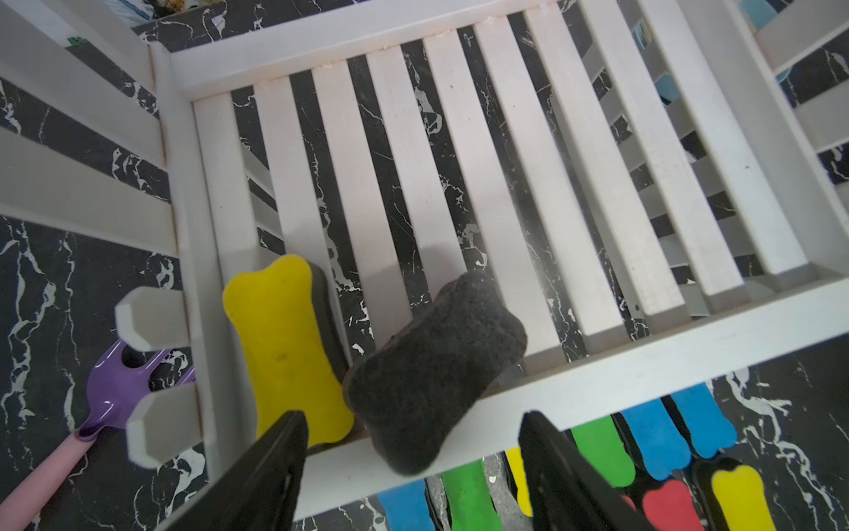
In the photo, the yellow eraser is found to the left of the gripper.
In the photo, the purple scoop is found to the left of the gripper.
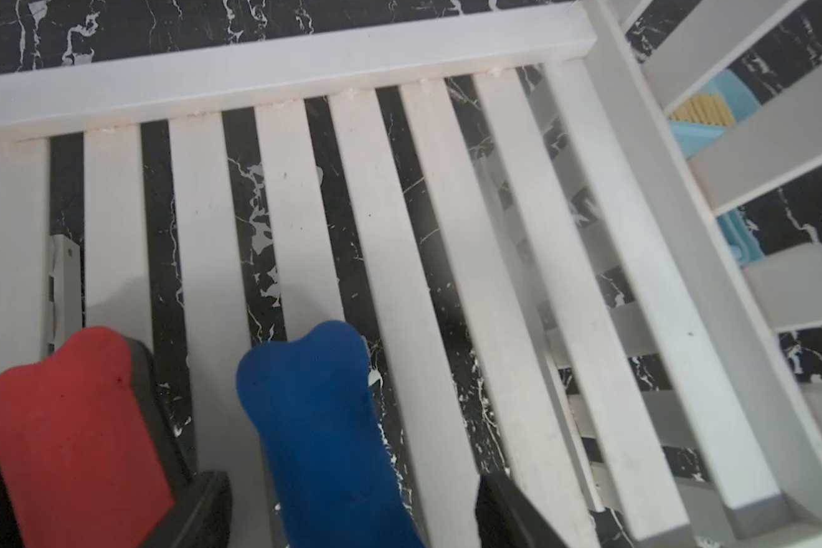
In the photo, the red eraser is found to the left of the gripper.
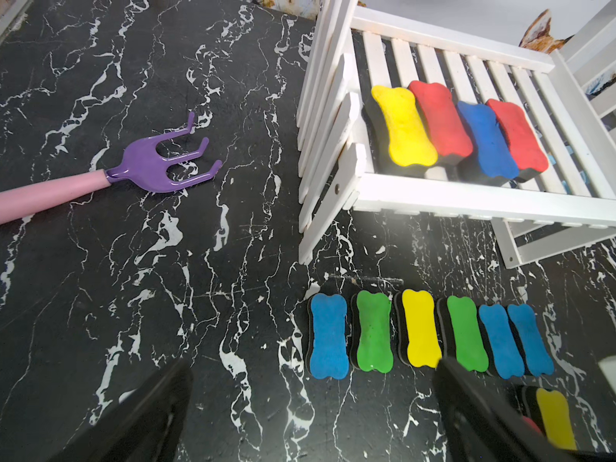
In the photo, the pink handle near (73,188) is found to the left of the gripper.
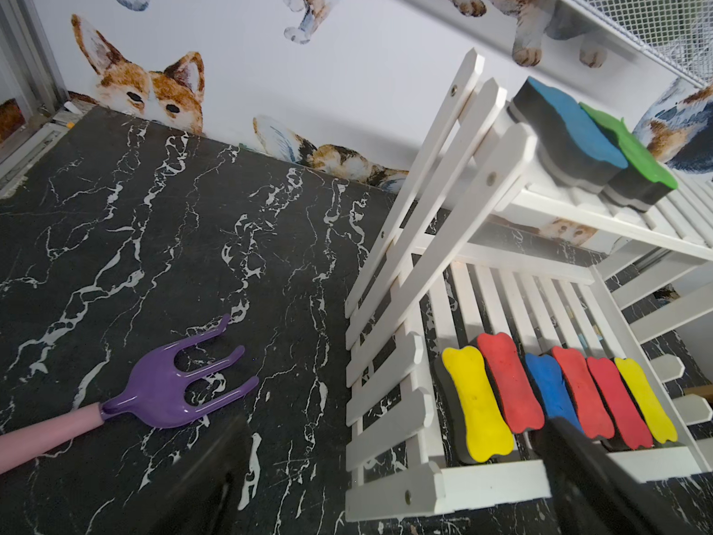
In the photo, the pink handle near (42,437) is found to the left of the gripper.
